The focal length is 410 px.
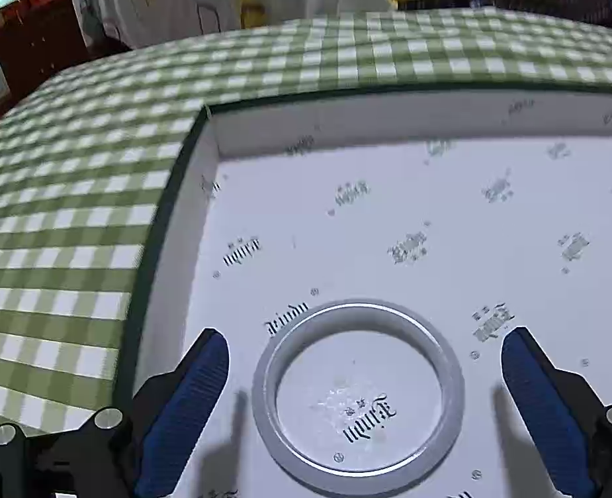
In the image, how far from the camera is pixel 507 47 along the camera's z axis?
0.279 meters

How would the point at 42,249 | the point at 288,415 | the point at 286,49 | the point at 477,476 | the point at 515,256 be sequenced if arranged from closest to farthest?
the point at 477,476, the point at 288,415, the point at 515,256, the point at 42,249, the point at 286,49

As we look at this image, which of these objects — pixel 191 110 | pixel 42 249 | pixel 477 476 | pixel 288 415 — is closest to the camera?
pixel 477 476

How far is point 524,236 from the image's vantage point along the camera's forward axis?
0.163 meters

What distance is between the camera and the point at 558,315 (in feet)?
0.448

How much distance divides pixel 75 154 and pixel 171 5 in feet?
2.502

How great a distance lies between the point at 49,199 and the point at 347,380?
0.228m

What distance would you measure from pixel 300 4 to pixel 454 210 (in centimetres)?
44.2

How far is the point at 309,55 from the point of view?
12.33 inches

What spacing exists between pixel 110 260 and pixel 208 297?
0.065 meters

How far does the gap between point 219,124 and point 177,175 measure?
0.055m

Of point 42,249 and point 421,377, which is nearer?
point 421,377

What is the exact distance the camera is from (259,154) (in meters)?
0.225

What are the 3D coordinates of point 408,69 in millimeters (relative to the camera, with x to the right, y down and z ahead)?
(74, -135, 277)

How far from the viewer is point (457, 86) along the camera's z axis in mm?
196

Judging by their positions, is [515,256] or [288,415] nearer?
[288,415]

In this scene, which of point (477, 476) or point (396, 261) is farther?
point (396, 261)

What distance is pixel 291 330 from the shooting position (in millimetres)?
144

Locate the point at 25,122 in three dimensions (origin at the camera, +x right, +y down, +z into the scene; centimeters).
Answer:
(-29.6, -12.2, 33.4)

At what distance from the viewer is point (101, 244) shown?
200mm

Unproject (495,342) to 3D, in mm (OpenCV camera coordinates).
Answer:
(68, 35, 135)

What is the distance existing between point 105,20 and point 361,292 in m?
1.908

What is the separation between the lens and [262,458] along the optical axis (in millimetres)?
121
